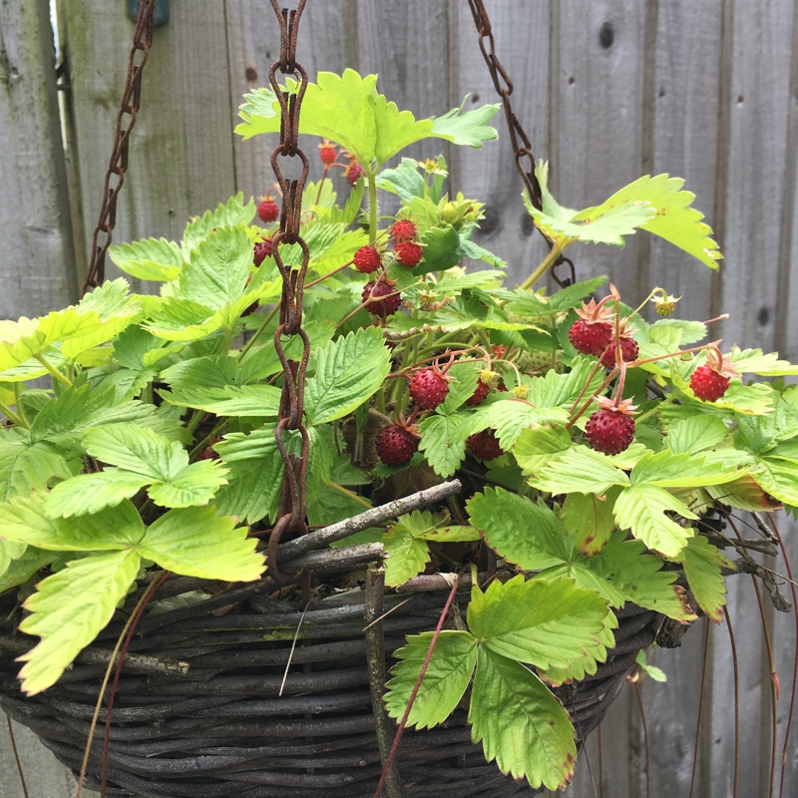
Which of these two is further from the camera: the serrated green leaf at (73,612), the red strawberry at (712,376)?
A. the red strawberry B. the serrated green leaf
A.
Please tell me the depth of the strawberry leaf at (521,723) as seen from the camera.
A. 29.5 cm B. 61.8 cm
A.
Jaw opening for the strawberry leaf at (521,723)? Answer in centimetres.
2.4 cm.
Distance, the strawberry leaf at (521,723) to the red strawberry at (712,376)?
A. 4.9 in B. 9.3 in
A.
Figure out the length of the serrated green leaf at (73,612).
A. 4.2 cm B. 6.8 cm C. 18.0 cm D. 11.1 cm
A.
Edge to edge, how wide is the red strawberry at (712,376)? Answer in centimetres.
1.2 cm.
